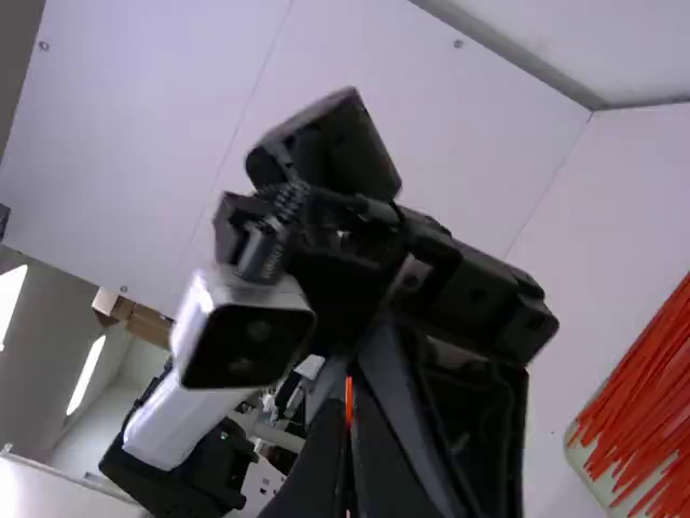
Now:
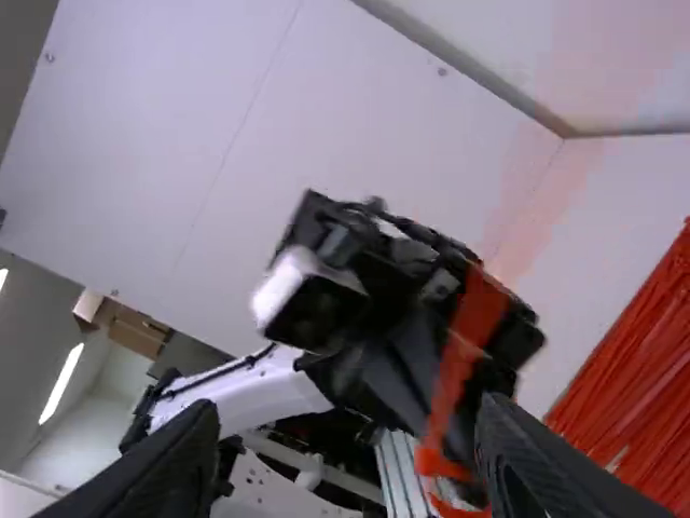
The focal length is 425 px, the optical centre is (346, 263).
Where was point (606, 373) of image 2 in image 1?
[650, 368]
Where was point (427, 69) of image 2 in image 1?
[442, 41]
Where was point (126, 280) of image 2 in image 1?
[134, 276]
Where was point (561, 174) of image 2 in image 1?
[589, 149]
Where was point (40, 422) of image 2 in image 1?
[67, 413]
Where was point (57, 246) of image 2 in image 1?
[63, 244]
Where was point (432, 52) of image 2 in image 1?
[447, 22]
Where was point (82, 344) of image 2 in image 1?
[104, 337]
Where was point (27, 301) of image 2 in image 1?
[47, 297]
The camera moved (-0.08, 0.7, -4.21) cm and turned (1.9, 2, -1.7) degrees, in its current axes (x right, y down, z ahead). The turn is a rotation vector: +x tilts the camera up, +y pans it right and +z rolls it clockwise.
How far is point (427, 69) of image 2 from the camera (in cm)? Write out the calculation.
In image 1: (442, 41)
Lens distortion: small
Without the rotation = (442, 41) rotated by (-1.9, -2, 1.7) degrees = (431, 63)
Disparity in y = 63 - 69 = -6 px, too small to triangulate
Depth by eye ≈ 83.0 cm
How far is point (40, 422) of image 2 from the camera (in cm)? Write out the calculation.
In image 1: (67, 413)
Lens distortion: small
Without the rotation = (67, 413) rotated by (-1.9, -2, 1.7) degrees = (37, 424)
Disparity in x = 37 - 40 = -3 px, too small to triangulate
Depth by eye ≈ 417.0 cm
